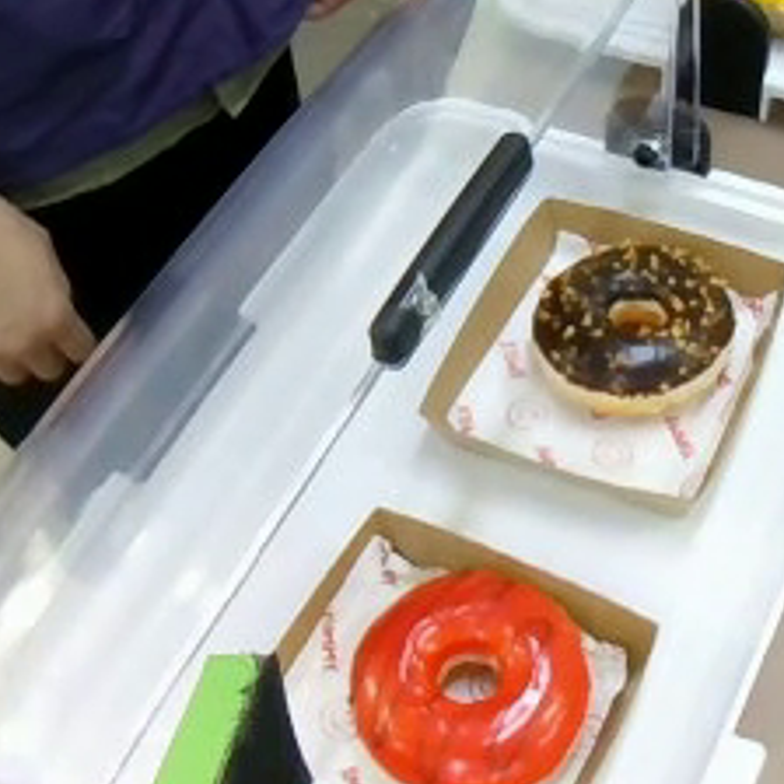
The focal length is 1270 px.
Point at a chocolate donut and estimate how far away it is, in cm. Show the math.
Location: (635, 323)
Edge pixels: (533, 329), (733, 329)
Apparent span = 733 - 533 = 200 px
Actual span ~ 9.1 cm
Depth = focal length * actual span / apparent span = 1270 * 9.1 / 200 = 57.8 cm
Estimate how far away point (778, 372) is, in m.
0.587
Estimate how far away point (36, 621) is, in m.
0.500
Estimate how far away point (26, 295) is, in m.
0.635
